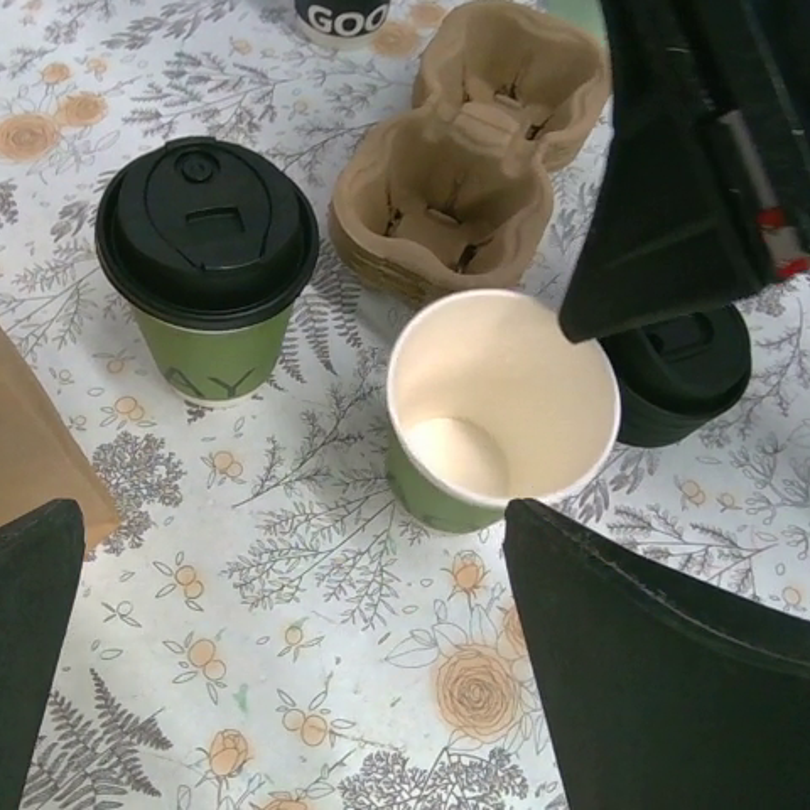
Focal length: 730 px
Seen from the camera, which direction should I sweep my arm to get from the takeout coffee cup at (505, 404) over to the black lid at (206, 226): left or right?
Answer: left
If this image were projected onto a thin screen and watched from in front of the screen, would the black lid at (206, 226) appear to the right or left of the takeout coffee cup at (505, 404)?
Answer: left
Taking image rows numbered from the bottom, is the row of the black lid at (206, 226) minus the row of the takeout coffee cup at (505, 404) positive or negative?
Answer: positive
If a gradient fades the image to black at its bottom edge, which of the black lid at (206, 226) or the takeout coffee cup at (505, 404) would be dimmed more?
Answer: the takeout coffee cup
